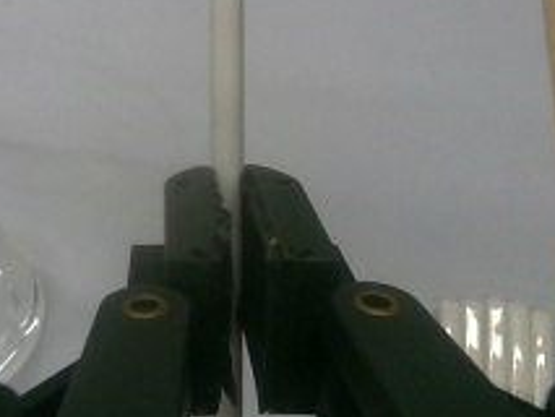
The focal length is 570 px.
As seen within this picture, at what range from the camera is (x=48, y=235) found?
238 millimetres

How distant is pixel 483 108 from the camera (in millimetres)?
279

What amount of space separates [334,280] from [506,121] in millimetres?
224

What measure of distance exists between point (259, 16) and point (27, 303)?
18.6 cm

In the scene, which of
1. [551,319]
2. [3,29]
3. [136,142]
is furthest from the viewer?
[3,29]

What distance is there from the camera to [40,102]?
0.268m

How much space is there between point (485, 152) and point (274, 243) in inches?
8.26

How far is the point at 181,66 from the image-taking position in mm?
281

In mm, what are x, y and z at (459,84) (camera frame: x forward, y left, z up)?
(284, -84, 59)

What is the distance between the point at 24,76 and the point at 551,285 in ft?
0.840

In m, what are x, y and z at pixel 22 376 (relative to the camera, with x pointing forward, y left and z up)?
(0.210, 0.099, -0.066)

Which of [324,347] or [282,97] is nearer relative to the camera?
[324,347]

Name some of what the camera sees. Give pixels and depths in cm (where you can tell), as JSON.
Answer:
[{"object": "stick", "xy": [222, 19]}, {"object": "pale blue mat", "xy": [53, 19], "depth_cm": 29.2}]

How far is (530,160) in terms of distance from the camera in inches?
10.52

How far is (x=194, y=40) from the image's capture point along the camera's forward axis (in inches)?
11.40

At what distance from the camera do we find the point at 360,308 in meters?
0.073

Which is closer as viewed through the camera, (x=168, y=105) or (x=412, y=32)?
(x=168, y=105)

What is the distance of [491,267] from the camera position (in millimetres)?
244
